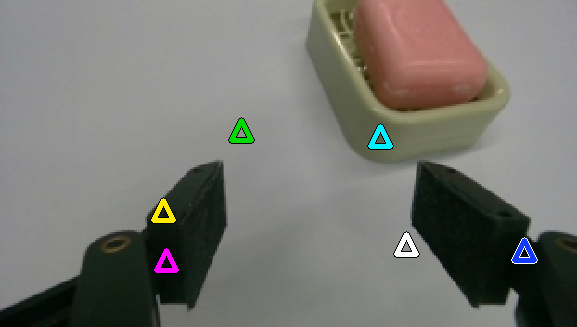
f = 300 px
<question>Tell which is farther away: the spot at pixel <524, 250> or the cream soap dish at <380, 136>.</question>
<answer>the cream soap dish at <380, 136></answer>
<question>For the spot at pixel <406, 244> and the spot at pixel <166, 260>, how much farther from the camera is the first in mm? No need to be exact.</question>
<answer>about 74 mm</answer>
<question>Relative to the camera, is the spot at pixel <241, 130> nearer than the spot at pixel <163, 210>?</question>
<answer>no</answer>
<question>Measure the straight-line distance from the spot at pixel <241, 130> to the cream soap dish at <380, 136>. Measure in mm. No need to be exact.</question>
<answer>about 78 mm</answer>
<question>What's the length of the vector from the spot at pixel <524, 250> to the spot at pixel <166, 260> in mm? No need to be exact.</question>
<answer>about 82 mm</answer>
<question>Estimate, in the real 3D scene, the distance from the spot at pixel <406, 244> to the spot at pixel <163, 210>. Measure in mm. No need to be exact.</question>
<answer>about 116 mm</answer>
